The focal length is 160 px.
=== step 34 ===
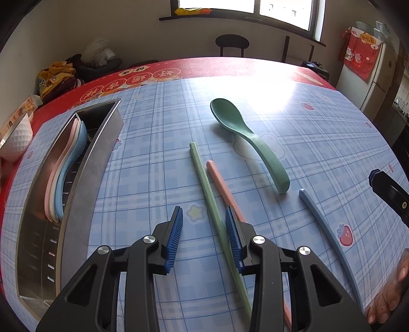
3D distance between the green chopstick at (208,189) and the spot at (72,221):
12.4 cm.
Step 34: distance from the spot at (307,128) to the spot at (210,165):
17.7 cm.
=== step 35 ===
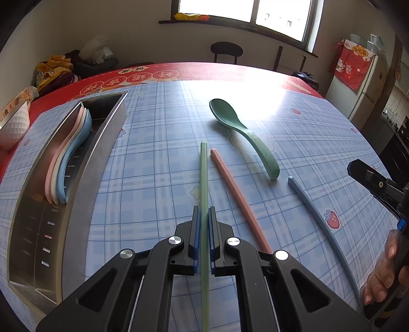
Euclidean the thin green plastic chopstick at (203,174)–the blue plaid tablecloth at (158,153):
6.0 cm.
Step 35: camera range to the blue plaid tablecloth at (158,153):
17.6 cm.
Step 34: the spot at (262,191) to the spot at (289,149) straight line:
7.8 cm.
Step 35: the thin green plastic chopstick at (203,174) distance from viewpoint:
15.5 cm.
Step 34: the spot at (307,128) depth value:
20.4 cm.
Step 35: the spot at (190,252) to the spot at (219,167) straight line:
10.7 cm.
